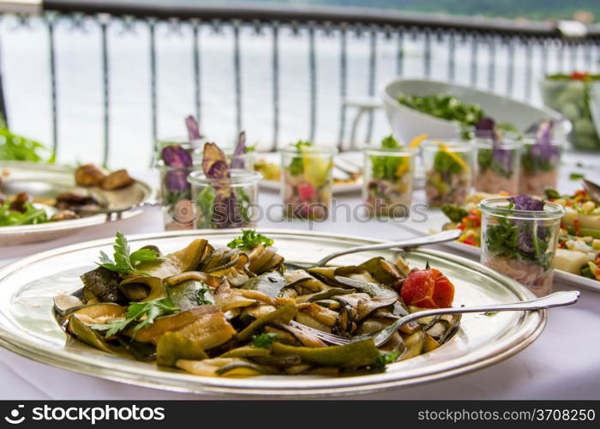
Distance of the glass jar with salad at x=521, y=239 from the lens?
(A) 38.4cm
(B) 79.8cm
(C) 165.8cm
(D) 18.5cm
Answer:
(B) 79.8cm
What's the depth to the metal fork at x=405, y=319?
(A) 34.9cm
(B) 66.4cm
Answer:
(B) 66.4cm
Is the white ceramic bowl at x=465, y=94 in front of the parsley sprig at x=139, y=316, as seen from the camera?
(A) No
(B) Yes
Answer:
(A) No
Which is nearest the camera out of the spot at x=180, y=323 and the spot at x=537, y=263?
(A) the spot at x=180, y=323
(B) the spot at x=537, y=263
Answer:
(A) the spot at x=180, y=323
Depth reading at the cherry tomato half?
(A) 153.9cm
(B) 328.0cm
(C) 699.0cm
(D) 72.2cm
Answer:
(D) 72.2cm
Seen from the camera, which is farther off, the spot at x=176, y=261 or the spot at x=597, y=147?
(A) the spot at x=176, y=261
(B) the spot at x=597, y=147
Answer:
(B) the spot at x=597, y=147
